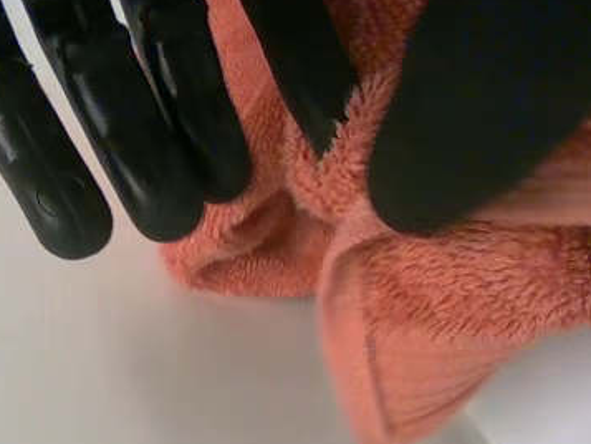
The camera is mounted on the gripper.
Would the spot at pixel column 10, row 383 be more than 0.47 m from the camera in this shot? nope
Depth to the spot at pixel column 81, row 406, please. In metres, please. 0.227
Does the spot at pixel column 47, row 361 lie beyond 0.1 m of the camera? yep
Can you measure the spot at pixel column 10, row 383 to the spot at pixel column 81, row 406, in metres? 0.027
